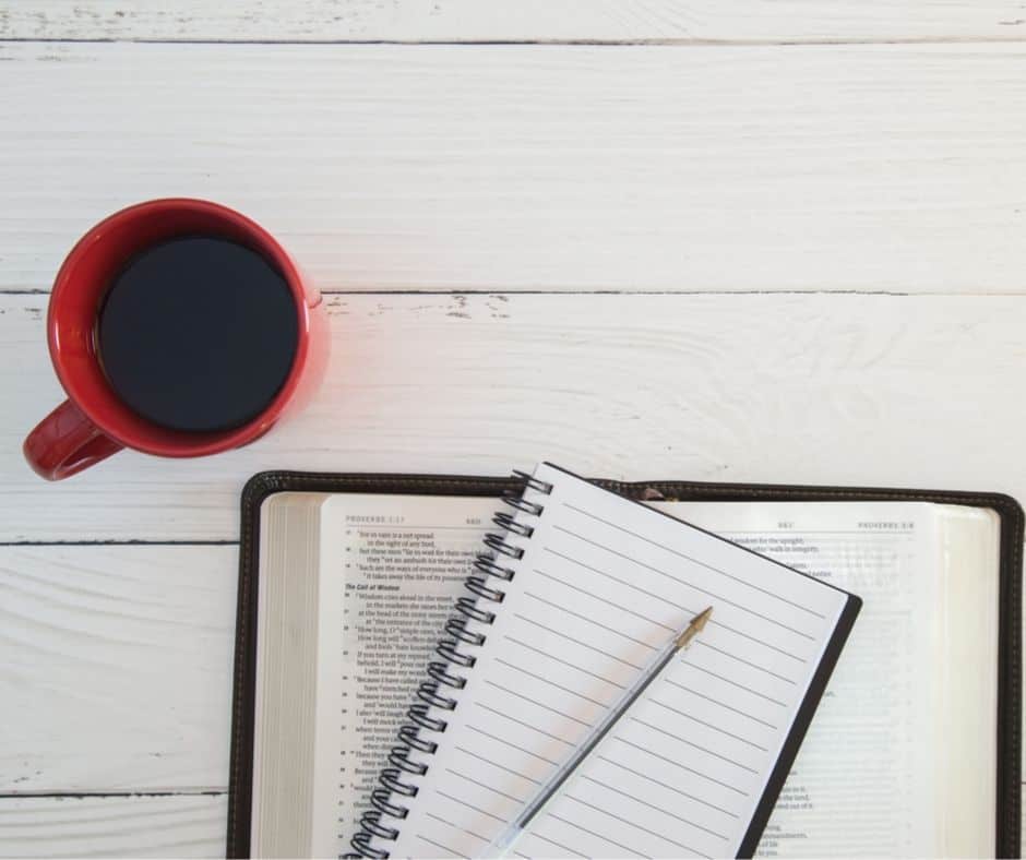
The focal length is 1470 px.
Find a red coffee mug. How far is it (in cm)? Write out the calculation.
Location: (81, 361)
Opposite edges: (26, 455), (269, 235)
Size in the image = √((269 - 26)² + (455 - 235)²) = 328 px
True size ≈ 10.8 cm
Distance = focal length × true size / size in the image = 1470 × 10.8 / 328 = 48.4 cm
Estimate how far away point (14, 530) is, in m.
0.55
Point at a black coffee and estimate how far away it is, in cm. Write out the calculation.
Location: (198, 334)
Opposite edges: (102, 358), (294, 310)
Size in the image = √((294 - 102)² + (358 - 310)²) = 198 px
True size ≈ 6.8 cm
Distance = focal length × true size / size in the image = 1470 × 6.8 / 198 = 50.5 cm
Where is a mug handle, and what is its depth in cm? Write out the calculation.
Location: (67, 443)
Opposite edges: (24, 452), (121, 444)
Size in the image = √((121 - 24)² + (452 - 444)²) = 97 px
True size ≈ 3.2 cm
Distance = focal length × true size / size in the image = 1470 × 3.2 / 97 = 48.5 cm
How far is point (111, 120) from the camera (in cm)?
55.5
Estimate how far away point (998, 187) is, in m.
0.56
